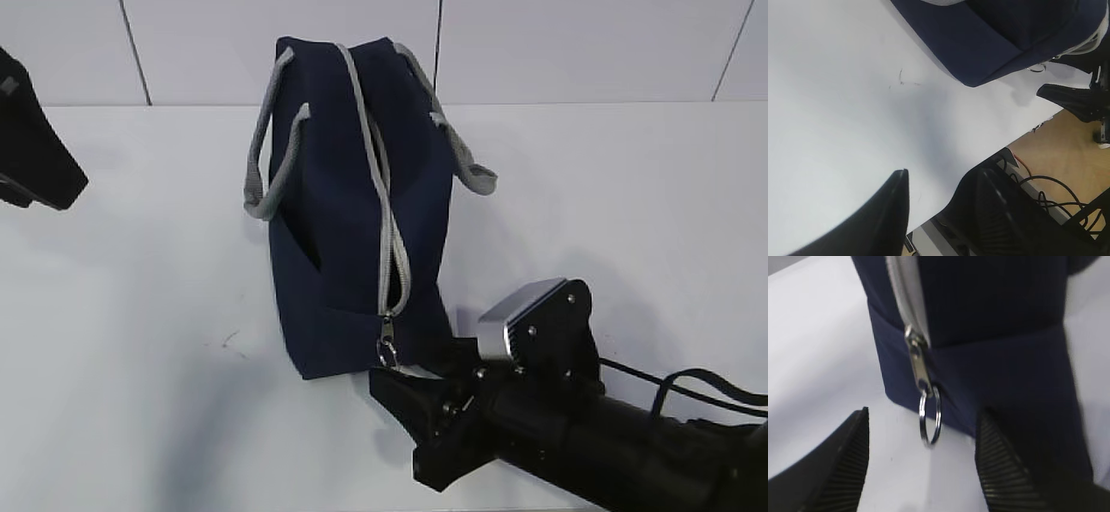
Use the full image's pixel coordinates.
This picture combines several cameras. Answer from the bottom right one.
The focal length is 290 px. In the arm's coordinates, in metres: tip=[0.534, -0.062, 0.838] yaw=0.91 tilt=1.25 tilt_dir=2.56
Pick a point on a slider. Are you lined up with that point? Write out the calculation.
Slider: at (919, 363)
Spot straight below the gripper: (944, 493)
Gap right in the picture ≈ 0.003 m
Gap up in the picture ≈ 0.024 m
Picture right, in the arm's axes = (cos(yaw), sin(yaw)) = (cos(0.91), sin(0.91)) = (0.614, 0.790)
Picture up, in the arm's axes = (-sin(yaw), cos(yaw)) = (-0.790, 0.614)
Move = gap right * picture right + gap up * picture up = 0.003 * (0.614, 0.790) + 0.024 * (-0.790, 0.614) = (-0.017, 0.017) m
Target = tip + move = (0.534, -0.062) + (-0.017, 0.017) = (0.517, -0.045) m
Distance to move = sqrt((-0.017)^2 + 0.017^2) = 0.024 m
Lined up (within 0.02 m)? 0.024 >= 0.02, so no
